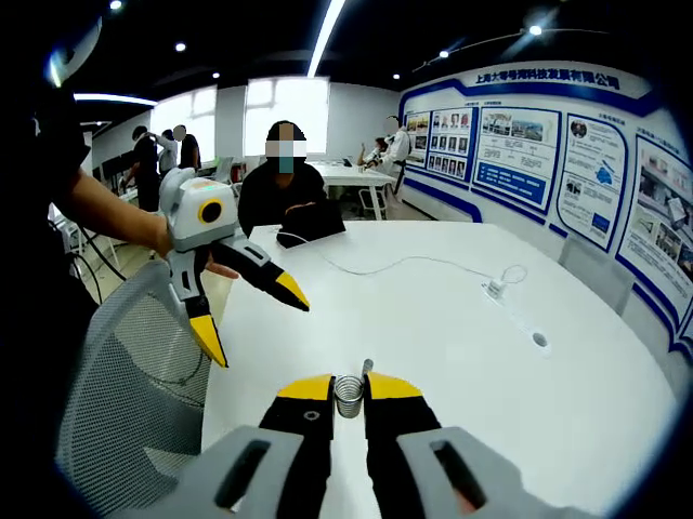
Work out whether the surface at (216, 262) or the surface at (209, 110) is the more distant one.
the surface at (209, 110)
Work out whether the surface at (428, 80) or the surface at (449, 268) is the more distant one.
the surface at (428, 80)
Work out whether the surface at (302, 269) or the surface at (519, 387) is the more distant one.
the surface at (302, 269)
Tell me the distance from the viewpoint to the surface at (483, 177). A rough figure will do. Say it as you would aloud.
two hundred thirty-two centimetres
